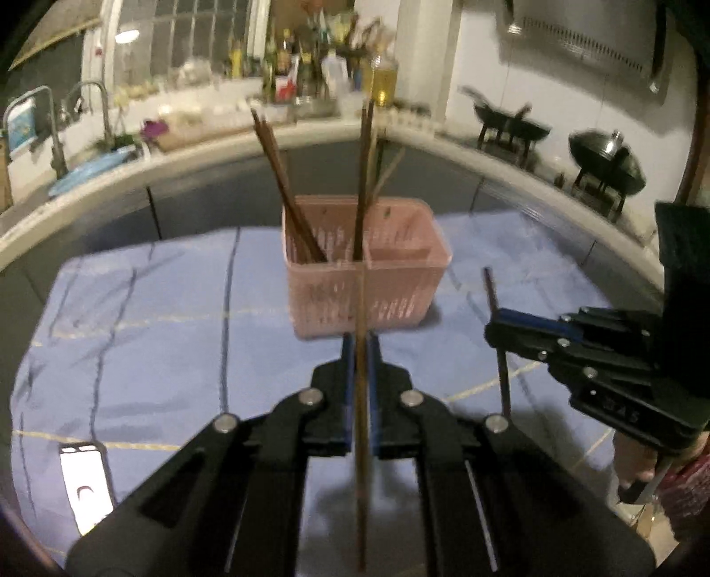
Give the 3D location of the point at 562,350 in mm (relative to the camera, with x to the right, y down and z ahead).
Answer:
(106, 36, 110)

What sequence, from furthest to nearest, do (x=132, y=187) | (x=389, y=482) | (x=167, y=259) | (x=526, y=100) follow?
(x=526, y=100) → (x=132, y=187) → (x=167, y=259) → (x=389, y=482)

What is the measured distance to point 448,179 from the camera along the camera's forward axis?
76.5cm

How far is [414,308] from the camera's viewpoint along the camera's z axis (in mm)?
299

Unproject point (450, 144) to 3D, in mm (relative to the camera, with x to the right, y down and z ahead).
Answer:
(277, -416, 726)

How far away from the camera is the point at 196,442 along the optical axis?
0.182 feet

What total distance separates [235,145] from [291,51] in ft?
2.605

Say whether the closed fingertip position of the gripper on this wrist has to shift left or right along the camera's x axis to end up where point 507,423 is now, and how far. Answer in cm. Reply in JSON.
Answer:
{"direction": "right", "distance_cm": 4.4}

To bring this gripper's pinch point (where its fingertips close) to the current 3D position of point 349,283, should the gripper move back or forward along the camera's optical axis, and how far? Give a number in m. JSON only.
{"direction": "forward", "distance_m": 0.117}

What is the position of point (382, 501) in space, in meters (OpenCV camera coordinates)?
(0.020, 0.189, 0.177)

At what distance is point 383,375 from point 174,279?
0.349 m

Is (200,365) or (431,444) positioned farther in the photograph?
(200,365)

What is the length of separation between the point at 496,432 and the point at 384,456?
1.31 inches

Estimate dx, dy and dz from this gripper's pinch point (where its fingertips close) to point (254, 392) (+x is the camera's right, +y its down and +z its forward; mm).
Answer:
(-101, 72, 103)

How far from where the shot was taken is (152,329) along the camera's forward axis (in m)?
0.254

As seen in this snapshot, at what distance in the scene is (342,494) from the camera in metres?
0.178

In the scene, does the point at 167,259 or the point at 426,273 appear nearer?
the point at 426,273

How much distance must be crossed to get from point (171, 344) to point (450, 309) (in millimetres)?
352

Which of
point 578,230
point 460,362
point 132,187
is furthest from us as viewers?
point 578,230

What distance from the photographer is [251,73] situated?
0.834 metres

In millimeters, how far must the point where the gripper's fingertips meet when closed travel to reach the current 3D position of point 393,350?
178

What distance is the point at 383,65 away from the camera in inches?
32.72

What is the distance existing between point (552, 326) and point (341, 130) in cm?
77.5

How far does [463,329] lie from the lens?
33.4 centimetres

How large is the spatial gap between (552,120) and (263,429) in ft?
4.347

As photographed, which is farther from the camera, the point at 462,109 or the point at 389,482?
the point at 462,109

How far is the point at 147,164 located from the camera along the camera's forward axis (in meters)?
0.408
